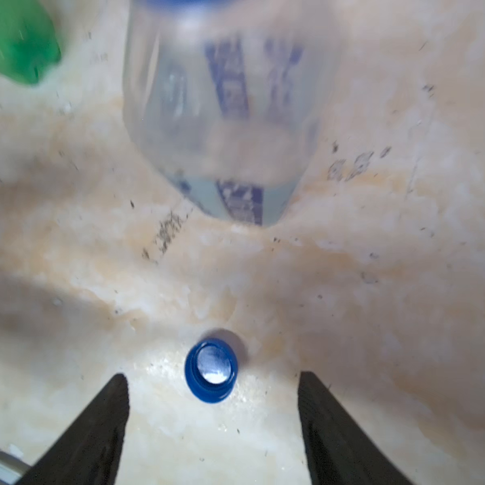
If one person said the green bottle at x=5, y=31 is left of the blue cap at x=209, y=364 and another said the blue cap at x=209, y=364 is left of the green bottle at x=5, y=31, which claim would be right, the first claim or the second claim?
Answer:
The first claim
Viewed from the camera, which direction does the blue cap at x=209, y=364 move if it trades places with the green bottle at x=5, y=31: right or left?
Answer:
Left
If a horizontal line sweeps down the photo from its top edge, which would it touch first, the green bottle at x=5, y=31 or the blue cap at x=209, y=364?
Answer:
The green bottle
